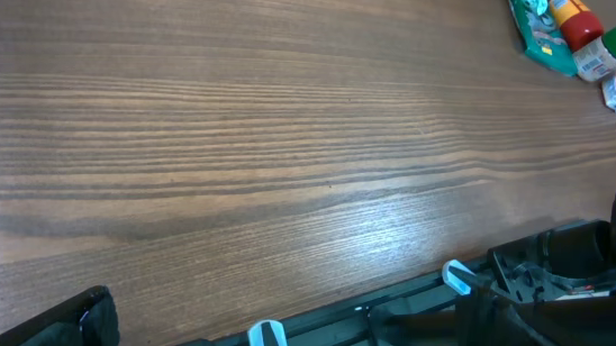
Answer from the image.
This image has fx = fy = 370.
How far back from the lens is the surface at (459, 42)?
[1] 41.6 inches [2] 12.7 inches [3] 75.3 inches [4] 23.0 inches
[4] 23.0 inches

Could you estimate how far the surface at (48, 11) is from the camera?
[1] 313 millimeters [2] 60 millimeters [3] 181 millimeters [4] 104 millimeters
[1] 313 millimeters

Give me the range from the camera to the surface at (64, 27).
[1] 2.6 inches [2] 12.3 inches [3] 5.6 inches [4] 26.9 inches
[2] 12.3 inches

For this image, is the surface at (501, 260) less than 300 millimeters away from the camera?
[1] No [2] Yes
[1] No

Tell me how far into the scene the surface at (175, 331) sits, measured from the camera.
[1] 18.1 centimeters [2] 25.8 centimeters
[2] 25.8 centimeters

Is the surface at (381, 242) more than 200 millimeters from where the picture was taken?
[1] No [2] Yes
[2] Yes

